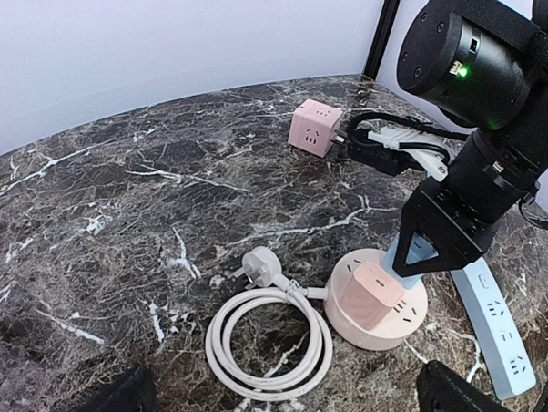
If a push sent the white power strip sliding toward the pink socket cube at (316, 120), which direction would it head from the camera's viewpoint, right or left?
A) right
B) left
B
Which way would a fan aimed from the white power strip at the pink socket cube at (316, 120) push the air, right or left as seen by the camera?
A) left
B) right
A
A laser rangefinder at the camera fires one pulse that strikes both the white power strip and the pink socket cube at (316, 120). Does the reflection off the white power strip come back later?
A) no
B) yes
A
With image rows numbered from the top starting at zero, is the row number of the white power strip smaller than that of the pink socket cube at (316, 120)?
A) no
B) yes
A
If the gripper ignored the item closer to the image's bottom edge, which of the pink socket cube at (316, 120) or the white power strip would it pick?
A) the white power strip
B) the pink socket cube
B
